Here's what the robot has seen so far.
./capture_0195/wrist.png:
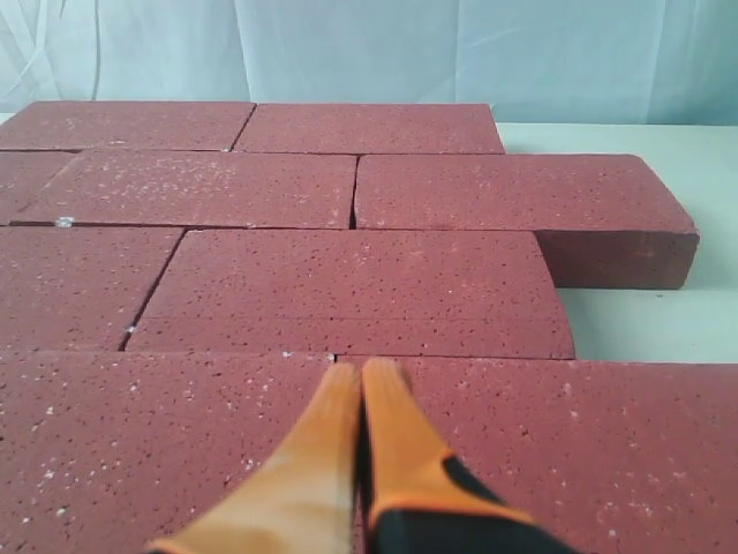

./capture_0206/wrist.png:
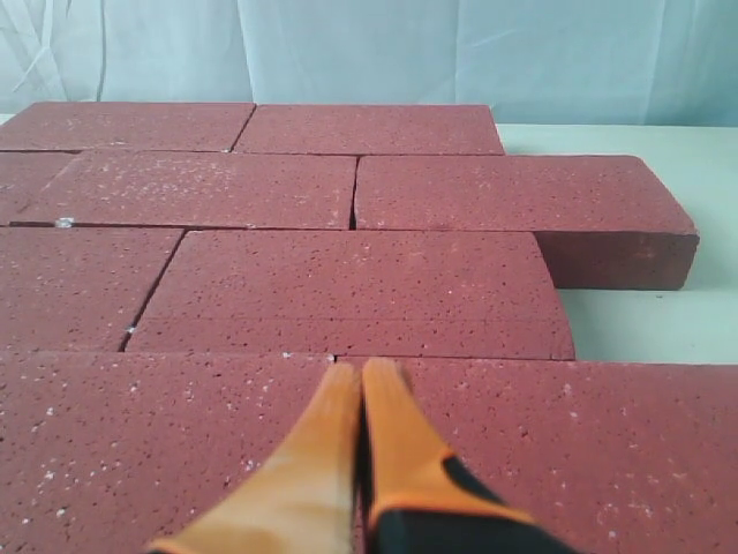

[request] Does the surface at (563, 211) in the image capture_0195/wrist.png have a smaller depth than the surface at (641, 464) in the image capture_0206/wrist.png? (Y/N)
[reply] N
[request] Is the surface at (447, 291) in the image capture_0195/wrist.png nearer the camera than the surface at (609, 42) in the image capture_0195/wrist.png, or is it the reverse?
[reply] the surface at (447, 291) in the image capture_0195/wrist.png
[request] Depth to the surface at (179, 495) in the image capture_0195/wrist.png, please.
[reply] 9.1 in
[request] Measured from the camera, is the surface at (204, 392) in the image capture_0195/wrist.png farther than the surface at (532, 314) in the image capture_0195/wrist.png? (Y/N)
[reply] N
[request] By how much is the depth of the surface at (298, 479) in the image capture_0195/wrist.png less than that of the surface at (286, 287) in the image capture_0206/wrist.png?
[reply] 10.5 in
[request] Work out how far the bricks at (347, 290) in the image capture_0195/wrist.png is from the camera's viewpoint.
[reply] 13.3 in
